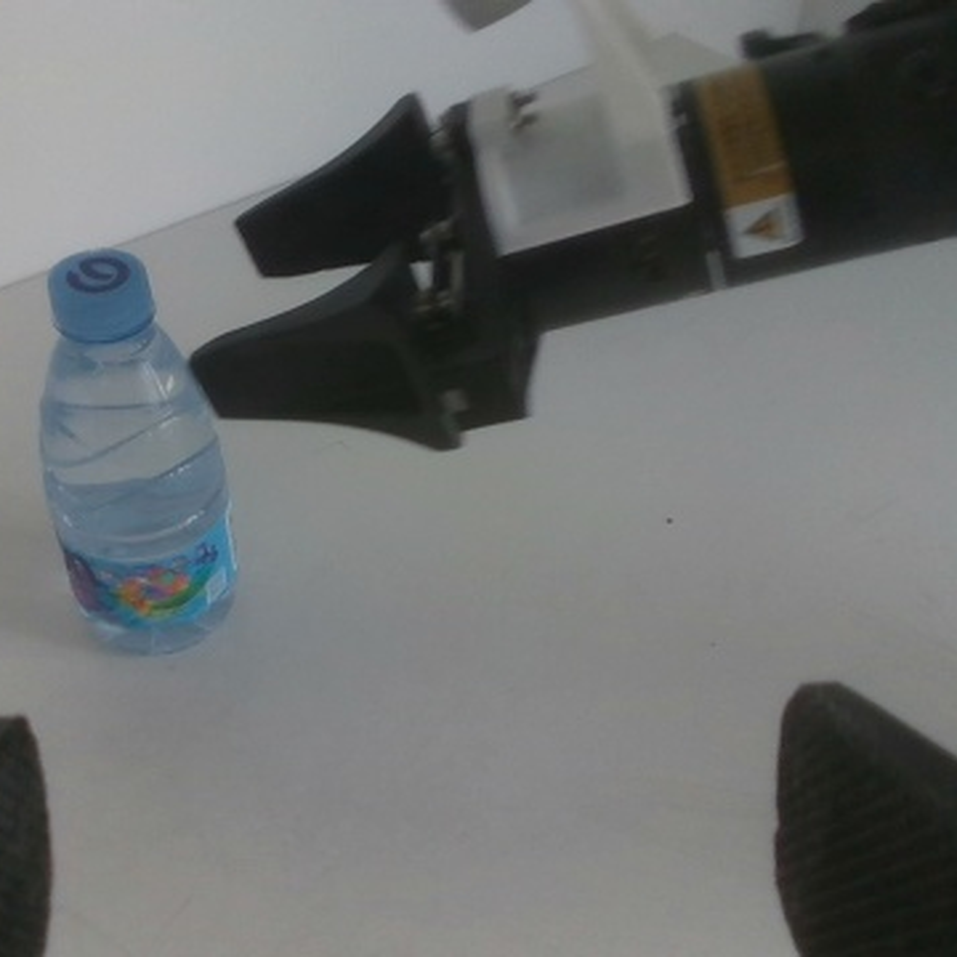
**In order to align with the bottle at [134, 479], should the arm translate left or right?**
Left.

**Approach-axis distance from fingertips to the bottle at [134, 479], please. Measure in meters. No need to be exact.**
0.29 m.

